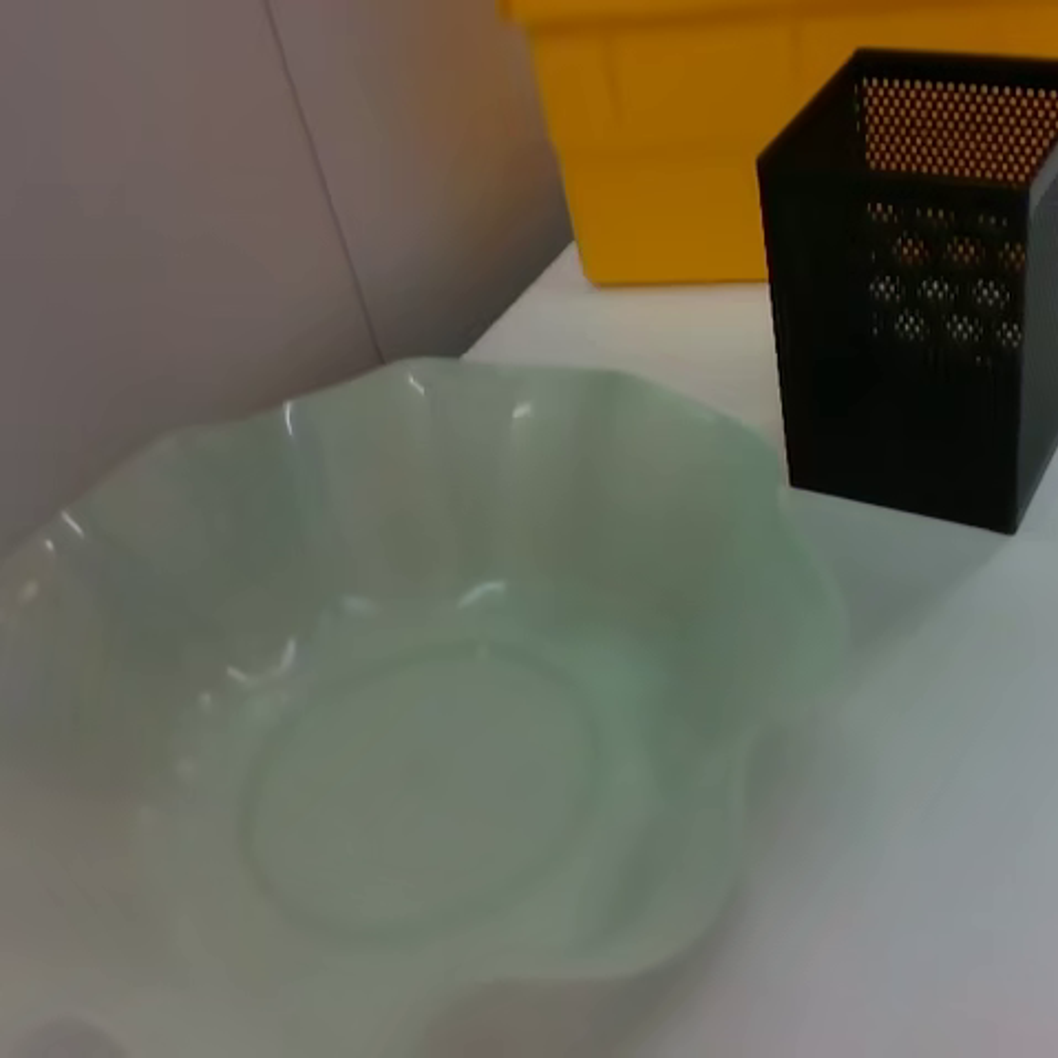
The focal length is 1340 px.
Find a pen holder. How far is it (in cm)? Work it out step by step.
Pixel: (937, 334)
Endpoints: (904, 511), (937, 53)
Size in the image = sqrt((937 - 904)^2 + (511 - 53)^2) = 459 px
True size: about 12.9 cm
Depth = focal length * true size / size in the image = 1340 * 12.9 / 459 = 37.7 cm
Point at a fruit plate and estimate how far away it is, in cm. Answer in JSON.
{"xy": [418, 774], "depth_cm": 34.2}
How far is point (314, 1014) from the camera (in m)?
0.295
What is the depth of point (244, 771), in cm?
34.6
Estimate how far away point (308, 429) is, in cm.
37.4
